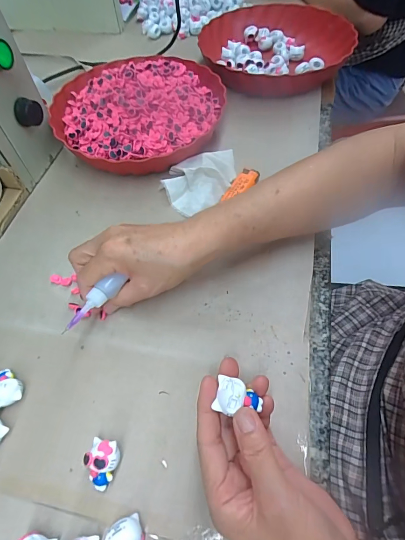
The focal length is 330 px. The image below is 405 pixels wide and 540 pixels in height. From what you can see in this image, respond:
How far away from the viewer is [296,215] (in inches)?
12.41

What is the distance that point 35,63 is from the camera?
60.3 cm

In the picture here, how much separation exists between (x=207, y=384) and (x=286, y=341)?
0.105 metres

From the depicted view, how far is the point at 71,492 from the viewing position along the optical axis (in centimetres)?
25.7

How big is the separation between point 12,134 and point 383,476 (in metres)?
0.525

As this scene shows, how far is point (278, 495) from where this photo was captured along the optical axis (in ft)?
0.629

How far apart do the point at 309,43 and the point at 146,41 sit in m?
0.318

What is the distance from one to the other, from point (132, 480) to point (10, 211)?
0.333 metres

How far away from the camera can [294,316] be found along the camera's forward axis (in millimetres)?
326

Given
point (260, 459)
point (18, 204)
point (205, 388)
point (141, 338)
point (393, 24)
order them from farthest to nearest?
point (393, 24), point (18, 204), point (141, 338), point (205, 388), point (260, 459)

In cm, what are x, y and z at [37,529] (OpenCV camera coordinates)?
(-12.3, 19.3, 24.6)

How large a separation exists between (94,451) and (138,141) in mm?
342

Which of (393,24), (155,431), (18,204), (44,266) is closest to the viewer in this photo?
(155,431)

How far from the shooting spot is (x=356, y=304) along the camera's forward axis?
1.374 feet

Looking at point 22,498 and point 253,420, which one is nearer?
point 253,420

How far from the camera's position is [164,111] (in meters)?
0.433

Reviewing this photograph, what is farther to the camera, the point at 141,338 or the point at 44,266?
the point at 44,266

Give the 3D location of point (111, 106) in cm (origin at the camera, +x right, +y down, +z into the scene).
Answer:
(-11.8, -21.3, 43.1)

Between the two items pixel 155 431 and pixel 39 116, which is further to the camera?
pixel 39 116

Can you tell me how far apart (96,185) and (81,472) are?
332mm

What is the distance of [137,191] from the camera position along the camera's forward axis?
0.432 metres

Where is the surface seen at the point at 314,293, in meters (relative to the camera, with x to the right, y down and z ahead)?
(0.116, 0.024, 0.341)

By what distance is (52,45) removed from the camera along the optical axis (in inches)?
28.43
